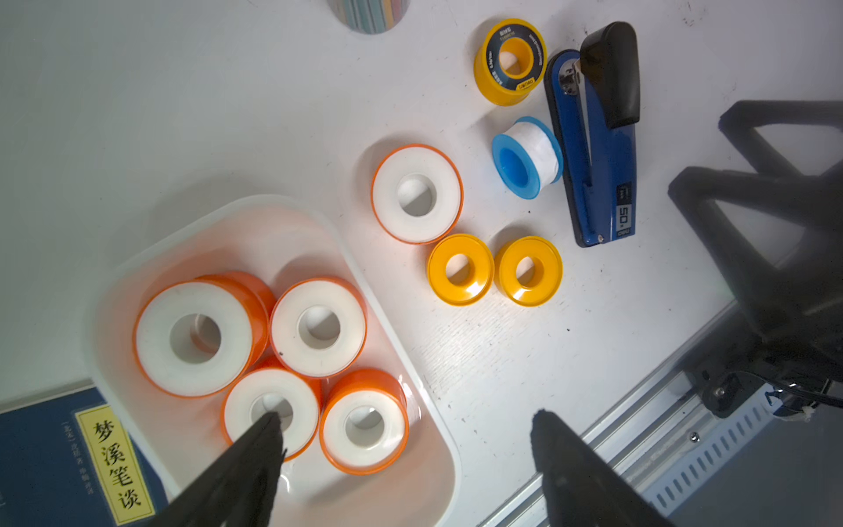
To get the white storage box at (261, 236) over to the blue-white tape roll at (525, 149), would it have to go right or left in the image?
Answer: Right.
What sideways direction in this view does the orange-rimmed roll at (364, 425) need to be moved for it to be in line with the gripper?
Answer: Right.
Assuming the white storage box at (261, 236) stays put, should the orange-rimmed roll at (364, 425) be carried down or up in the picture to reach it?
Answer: Up.
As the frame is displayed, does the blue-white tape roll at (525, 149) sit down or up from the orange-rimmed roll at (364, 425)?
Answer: Up.
